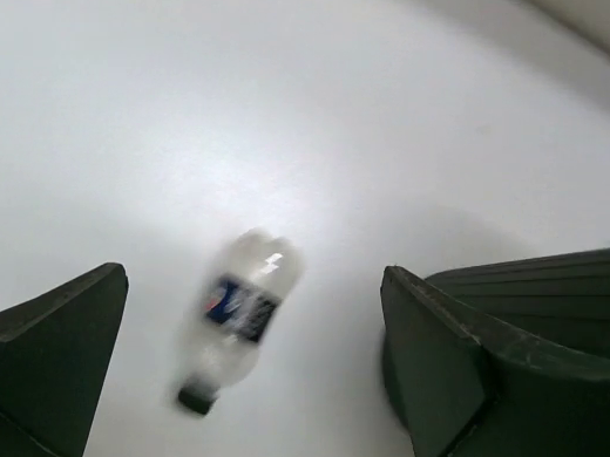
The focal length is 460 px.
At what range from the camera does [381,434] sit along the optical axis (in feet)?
1.467

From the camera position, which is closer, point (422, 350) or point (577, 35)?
point (422, 350)

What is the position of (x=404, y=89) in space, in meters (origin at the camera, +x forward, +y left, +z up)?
(0.487, -0.103, 0.145)

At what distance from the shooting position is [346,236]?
17.84 inches

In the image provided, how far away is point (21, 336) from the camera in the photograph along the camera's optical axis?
0.084 meters

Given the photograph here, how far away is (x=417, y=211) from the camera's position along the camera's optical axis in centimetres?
47.9

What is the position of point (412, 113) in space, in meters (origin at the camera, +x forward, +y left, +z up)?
(0.487, -0.111, 0.120)

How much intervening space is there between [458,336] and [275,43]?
41.1 centimetres

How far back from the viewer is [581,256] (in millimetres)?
279

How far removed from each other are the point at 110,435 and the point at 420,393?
34.6cm

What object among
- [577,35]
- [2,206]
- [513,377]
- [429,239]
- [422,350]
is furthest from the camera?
[577,35]

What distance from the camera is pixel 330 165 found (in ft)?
1.488

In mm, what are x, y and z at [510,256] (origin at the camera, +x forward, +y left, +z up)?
(510, -220, -29)

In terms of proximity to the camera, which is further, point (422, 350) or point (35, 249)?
point (35, 249)

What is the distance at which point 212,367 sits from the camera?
35.5 centimetres

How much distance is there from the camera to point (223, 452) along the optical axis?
399 millimetres

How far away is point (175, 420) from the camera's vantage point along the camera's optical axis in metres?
0.389

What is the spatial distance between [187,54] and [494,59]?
34.0cm

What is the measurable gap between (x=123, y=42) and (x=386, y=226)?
0.303m

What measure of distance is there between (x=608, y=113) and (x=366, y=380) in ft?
1.422

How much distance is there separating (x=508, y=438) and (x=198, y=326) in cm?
32.0

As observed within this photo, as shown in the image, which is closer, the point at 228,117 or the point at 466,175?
the point at 228,117

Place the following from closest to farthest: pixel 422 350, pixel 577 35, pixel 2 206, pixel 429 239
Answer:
1. pixel 422 350
2. pixel 2 206
3. pixel 429 239
4. pixel 577 35
